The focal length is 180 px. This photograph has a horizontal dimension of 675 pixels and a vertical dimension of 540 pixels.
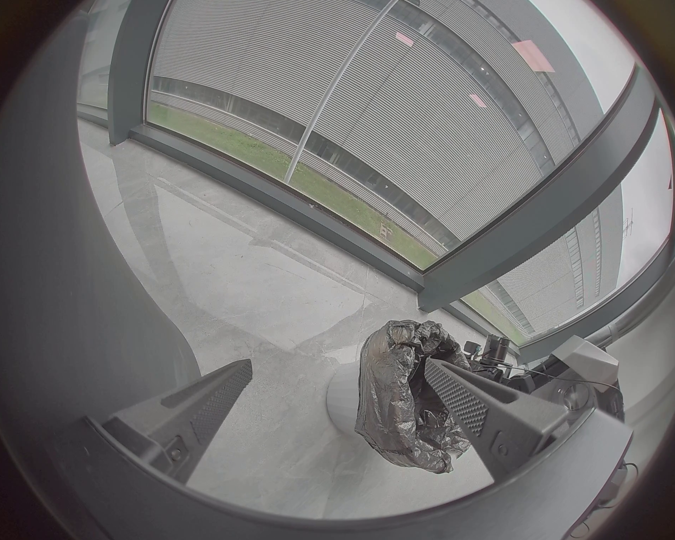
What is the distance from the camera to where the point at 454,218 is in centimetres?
56.6

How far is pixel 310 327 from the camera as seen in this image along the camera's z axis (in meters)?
0.445

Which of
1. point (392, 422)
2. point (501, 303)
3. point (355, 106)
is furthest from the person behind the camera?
point (501, 303)

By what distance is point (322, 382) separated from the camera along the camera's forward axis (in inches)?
15.17

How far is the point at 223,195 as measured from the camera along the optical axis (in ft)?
1.656

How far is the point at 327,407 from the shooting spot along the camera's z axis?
1.146 feet

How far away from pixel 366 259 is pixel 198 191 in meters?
0.611

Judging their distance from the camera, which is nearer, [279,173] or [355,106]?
[355,106]

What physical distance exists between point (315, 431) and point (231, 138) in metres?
0.870

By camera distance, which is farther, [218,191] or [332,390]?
[218,191]

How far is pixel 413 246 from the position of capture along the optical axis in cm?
69.1

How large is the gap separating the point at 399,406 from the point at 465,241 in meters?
0.653

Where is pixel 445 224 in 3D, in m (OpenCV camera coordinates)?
(0.386, -0.162, 0.592)

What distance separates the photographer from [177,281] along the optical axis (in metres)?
0.326

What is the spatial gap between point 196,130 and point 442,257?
3.499 ft

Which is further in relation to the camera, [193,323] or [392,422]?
[193,323]

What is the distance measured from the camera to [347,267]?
2.027 ft

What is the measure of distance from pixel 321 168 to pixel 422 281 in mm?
585

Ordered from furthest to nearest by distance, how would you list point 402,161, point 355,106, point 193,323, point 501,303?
point 501,303, point 402,161, point 355,106, point 193,323

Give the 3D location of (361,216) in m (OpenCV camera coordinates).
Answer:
(0.086, -0.192, 0.642)

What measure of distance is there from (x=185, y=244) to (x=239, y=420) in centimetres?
41.4

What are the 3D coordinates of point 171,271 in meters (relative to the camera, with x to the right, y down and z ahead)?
(-0.375, 0.001, 0.327)

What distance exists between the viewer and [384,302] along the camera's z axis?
24.48 inches
